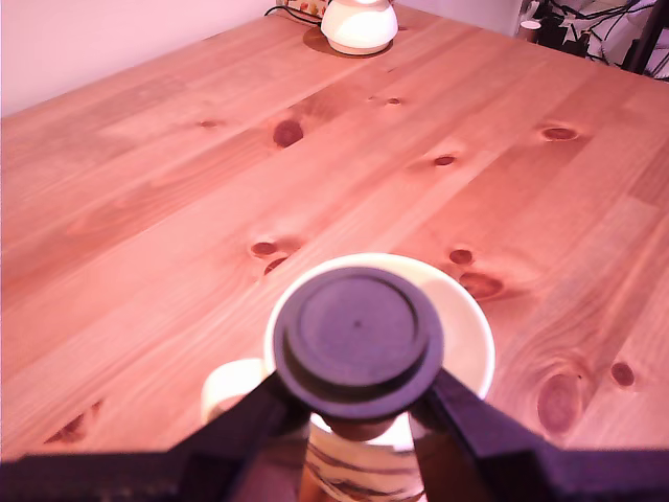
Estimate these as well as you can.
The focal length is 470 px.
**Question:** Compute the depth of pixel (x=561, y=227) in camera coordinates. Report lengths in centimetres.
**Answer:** Maybe 32.6 cm.

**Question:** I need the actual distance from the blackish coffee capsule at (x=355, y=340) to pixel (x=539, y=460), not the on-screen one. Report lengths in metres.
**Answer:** 0.045 m or so.

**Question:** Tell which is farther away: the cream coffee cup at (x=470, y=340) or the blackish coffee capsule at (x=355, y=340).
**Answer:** the cream coffee cup

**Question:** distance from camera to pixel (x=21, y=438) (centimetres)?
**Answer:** It's 22.9 cm away.

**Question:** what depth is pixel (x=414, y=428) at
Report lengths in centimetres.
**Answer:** 11.0 cm, roughly.

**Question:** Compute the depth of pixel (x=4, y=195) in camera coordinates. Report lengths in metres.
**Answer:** Depth: 0.360 m.

